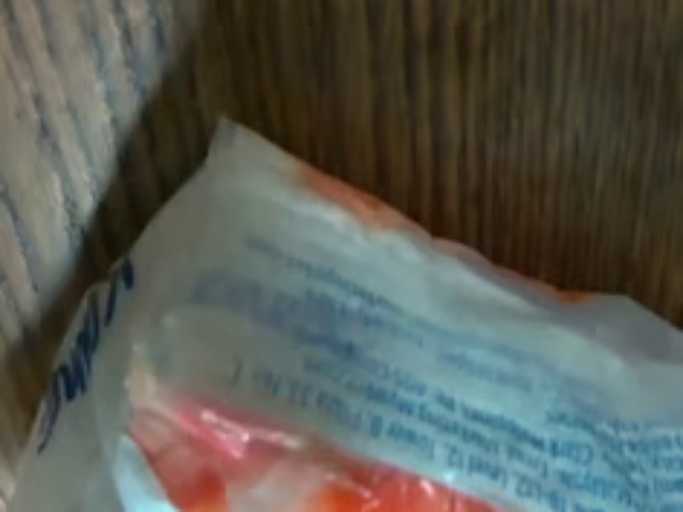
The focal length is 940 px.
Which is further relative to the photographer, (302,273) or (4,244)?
(4,244)

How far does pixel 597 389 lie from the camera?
0.076 metres

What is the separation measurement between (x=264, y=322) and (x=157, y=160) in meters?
0.023

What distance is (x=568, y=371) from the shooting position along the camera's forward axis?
75 millimetres

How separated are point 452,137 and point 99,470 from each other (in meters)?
0.039

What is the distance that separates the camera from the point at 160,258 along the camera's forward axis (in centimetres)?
7.3

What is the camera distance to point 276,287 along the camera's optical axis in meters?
0.069

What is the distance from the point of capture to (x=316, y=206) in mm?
73

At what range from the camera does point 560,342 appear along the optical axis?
0.076m

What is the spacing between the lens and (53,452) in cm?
8.0

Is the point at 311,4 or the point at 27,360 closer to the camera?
the point at 311,4

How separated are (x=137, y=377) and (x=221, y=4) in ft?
0.098

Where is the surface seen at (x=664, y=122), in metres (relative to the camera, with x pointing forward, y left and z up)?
(0.078, -0.028, 0.011)

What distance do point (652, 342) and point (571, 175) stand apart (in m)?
0.017

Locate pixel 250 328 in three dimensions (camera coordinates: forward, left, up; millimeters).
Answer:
(68, 6, -5)

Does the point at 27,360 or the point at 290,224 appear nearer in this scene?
the point at 290,224

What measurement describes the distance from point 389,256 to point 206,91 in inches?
0.84

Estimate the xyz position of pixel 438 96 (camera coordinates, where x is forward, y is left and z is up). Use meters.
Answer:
(0.078, -0.008, 0.013)

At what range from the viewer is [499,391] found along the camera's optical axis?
72 millimetres

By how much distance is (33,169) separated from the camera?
87 mm
